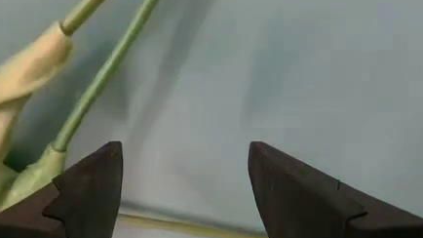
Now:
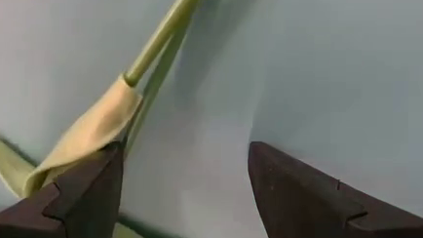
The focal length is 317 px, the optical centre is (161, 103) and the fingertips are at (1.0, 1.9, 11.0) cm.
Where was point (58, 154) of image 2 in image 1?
out of view
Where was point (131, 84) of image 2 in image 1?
[67, 33]
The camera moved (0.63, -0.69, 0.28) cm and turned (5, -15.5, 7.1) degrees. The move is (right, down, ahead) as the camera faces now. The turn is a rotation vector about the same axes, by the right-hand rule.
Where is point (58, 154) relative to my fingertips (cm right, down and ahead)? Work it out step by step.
In image 1: out of view, so can't triangulate
Depth by eye ~ 10.6 cm
Right of the camera = (x - centre x) * depth / focal length = (58 - 161) * 10.6 / 317 = -3.4 cm
Down from the camera = (y - centre y) * depth / focal length = (154 - 103) * 10.6 / 317 = 1.7 cm
From the fingertips = (right, down, depth) - fingertips = (-3.4, 1.7, 10.6) - (1.0, 1.9, 11.0) = (-4.4, -0.2, -0.4) cm
Between the fingers? maybe
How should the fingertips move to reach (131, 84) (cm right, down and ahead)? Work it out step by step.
In image 1: (67, 33)
Lens distortion: small
Without the rotation = (67, 33) rotated by (-5, 15.5, -7.1) degrees = (150, 70)
Disparity in x = 150 - 131 = 19 px
Pixels from centre = 150 - 161 = -11 px
Depth = (focal length * move right - pixels from centre * move ahead) / disparity = (317 * 0.63 - (-11) * 0.28) / 19 = (199.71 - (-3.08)) / 19 = 202.79 / 19 = 10.7 cm
Right of the camera = (x - centre x) * depth / focal length = (131 - 161) * 10.7 / 317 = -1.0 cm
Down from the camera = (y - centre y) * depth / focal length = (84 - 103) * 10.7 / 317 = -0.6 cm
From the fingertips = (right, down, depth) - fingertips = (-1.0, -0.6, 10.7) - (1.0, 1.9, 11.0) = (-2.0, -2.5, -0.3) cm
Between the fingers? no
